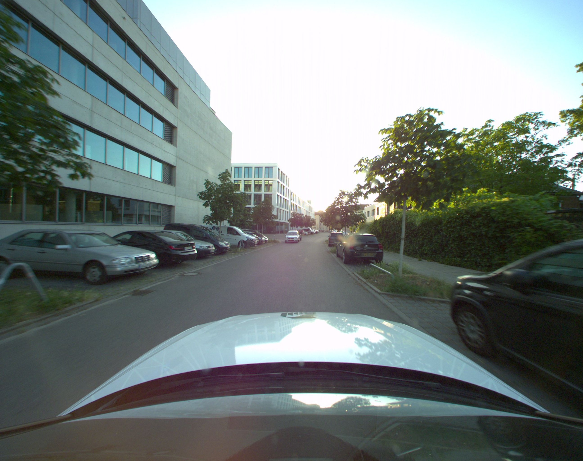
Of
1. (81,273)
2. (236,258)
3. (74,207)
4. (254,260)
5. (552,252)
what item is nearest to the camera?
(552,252)

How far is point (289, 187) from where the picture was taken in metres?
68.5

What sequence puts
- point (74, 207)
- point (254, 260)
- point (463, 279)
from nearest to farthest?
point (463, 279)
point (254, 260)
point (74, 207)

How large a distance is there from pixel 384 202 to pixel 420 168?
204 cm

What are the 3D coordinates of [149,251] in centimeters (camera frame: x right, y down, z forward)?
(-495, 75, 740)

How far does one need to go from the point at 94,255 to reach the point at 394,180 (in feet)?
28.1

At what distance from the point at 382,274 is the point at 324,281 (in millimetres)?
1800

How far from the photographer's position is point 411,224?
1283cm

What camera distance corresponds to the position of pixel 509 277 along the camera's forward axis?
2.20 m

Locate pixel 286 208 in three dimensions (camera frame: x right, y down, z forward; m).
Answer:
(-2.83, -6.15, 65.72)

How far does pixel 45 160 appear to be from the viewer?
4250 mm

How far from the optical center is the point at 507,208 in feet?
23.0

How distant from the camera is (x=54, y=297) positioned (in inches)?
168

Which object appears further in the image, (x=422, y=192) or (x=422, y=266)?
(x=422, y=266)

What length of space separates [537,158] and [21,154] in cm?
2205

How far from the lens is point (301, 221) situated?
5375cm

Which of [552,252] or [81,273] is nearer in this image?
[552,252]

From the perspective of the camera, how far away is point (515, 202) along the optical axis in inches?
288

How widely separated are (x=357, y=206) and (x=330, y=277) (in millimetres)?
9924

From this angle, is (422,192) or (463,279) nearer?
(463,279)

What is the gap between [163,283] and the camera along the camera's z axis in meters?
6.59

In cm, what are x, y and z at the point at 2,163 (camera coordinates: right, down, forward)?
(-558, -124, 416)

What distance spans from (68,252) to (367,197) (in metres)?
9.01
